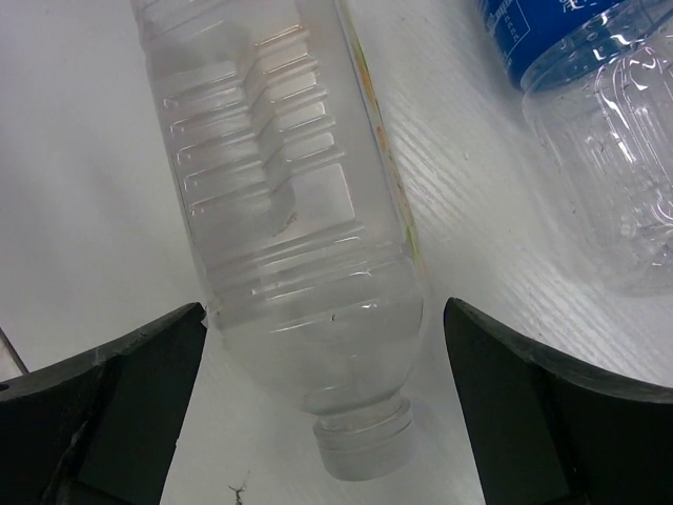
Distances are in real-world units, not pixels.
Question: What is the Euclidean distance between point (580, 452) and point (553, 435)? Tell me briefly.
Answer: Roughly 0.8 centimetres in a straight line.

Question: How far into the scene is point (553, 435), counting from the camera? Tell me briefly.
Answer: About 7.4 centimetres.

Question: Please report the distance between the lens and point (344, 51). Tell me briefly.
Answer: 14.0 centimetres, roughly.

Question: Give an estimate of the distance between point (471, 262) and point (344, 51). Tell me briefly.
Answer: Just about 11.0 centimetres.

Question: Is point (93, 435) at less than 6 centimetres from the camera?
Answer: no

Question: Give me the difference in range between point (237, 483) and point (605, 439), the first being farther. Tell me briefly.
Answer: It's 16.6 centimetres deeper.

